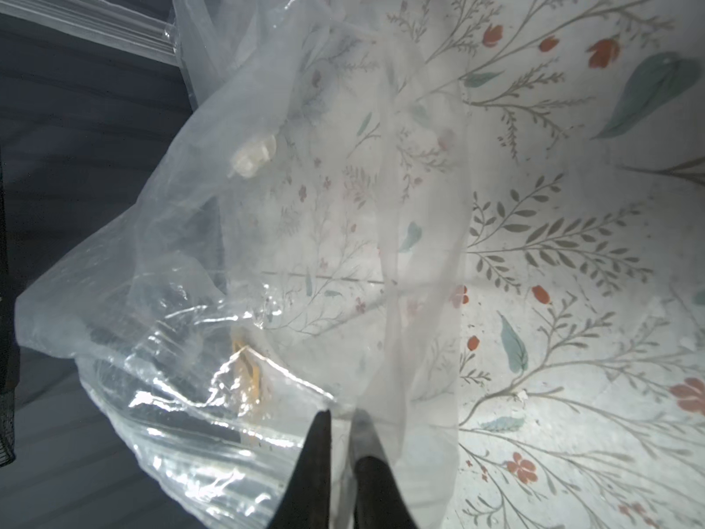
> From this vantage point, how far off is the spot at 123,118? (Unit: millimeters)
about 509 millimetres
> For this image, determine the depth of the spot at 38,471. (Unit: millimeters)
about 423 millimetres
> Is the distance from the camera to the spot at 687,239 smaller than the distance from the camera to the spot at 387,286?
yes
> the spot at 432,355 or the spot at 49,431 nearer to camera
the spot at 432,355
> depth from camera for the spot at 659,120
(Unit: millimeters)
about 125 millimetres
